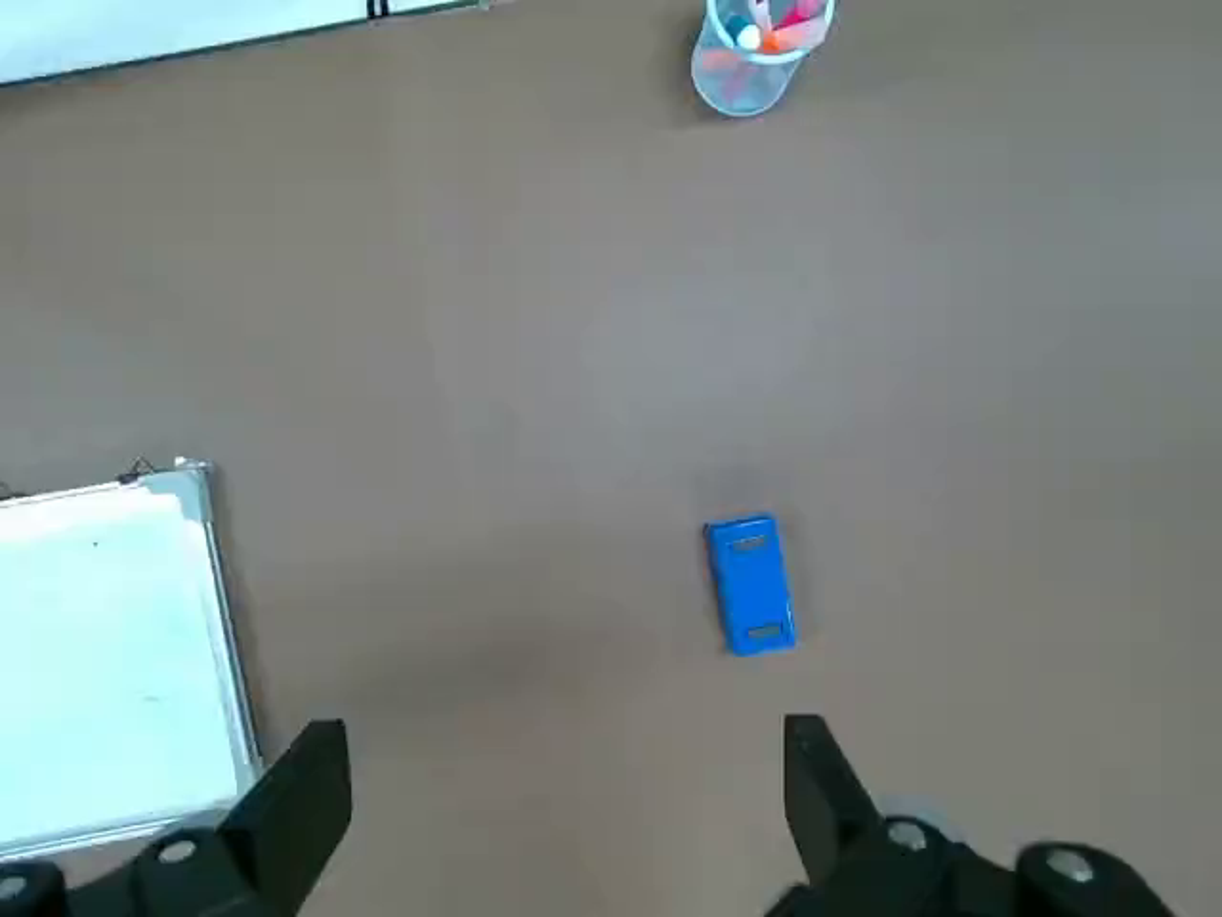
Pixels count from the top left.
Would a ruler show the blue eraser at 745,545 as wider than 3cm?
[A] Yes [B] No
A
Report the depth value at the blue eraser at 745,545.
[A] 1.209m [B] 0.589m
B
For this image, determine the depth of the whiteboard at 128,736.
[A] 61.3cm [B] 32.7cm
A
